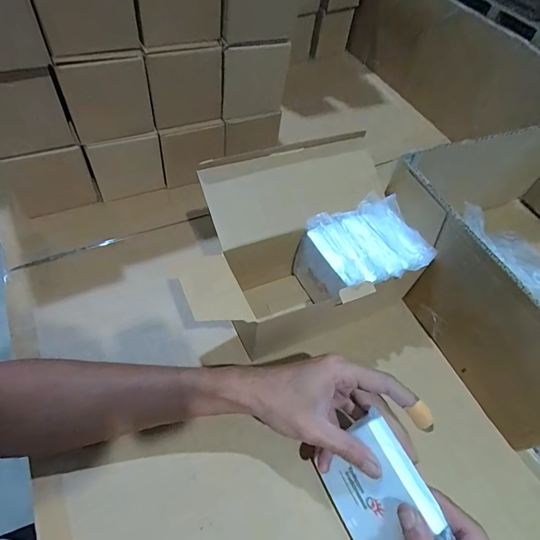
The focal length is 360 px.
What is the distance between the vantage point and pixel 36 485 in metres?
0.324

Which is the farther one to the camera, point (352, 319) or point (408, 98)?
point (408, 98)

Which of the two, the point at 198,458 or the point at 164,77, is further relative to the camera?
the point at 164,77

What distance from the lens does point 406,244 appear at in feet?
1.276

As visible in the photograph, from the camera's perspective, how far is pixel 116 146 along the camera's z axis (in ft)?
1.533

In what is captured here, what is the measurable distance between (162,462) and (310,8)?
2.830 ft

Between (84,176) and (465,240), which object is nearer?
(465,240)

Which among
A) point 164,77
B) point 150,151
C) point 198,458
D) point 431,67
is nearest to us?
point 198,458

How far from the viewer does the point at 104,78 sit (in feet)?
1.333

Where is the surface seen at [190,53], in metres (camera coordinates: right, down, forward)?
(-0.094, -0.256, 0.430)

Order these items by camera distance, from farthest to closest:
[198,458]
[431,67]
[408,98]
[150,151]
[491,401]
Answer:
[408,98] → [431,67] → [150,151] → [491,401] → [198,458]

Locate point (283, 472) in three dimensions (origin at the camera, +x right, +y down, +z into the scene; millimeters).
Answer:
(13, 194, 349)

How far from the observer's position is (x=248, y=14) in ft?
1.450

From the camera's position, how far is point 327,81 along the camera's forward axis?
785 mm

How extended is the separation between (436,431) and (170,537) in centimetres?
29.3

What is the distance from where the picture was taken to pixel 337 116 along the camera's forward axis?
2.260 feet

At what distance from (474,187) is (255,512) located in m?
0.514

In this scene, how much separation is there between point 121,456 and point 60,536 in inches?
2.89

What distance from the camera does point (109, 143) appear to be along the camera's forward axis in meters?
0.464

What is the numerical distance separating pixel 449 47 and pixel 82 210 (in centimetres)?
69.3

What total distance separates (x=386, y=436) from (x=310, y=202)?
273 mm

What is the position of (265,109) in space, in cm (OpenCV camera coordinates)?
(-0.7, -23.3, 52.6)

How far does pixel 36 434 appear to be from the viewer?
0.305 m
